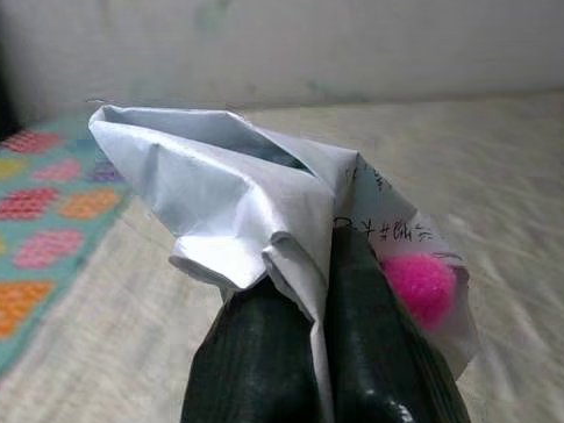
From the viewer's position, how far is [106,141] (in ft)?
0.297

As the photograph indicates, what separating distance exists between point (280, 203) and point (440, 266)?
56mm

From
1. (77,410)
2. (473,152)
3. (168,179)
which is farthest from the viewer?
(473,152)

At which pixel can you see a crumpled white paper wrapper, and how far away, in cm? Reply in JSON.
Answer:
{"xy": [240, 203], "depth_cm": 7.5}

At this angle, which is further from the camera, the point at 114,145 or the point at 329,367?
the point at 114,145

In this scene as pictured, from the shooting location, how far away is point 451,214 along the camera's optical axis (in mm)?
824

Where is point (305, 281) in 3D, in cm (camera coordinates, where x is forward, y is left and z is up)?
(6.5, -0.3, -1.0)

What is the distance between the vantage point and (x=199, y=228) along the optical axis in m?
0.083

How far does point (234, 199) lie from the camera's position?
3.01 inches

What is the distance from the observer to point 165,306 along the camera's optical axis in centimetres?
66.5

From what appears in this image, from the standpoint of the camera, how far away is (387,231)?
0.112 m

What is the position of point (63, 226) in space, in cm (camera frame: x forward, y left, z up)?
(88.5, 41.7, -2.8)

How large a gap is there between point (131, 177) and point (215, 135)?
1.8cm

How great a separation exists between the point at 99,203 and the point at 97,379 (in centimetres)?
47.0

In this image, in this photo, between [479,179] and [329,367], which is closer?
[329,367]

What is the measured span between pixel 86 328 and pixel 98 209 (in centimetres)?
34.8

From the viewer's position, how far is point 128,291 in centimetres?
70.1

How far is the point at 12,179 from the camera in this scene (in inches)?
42.38
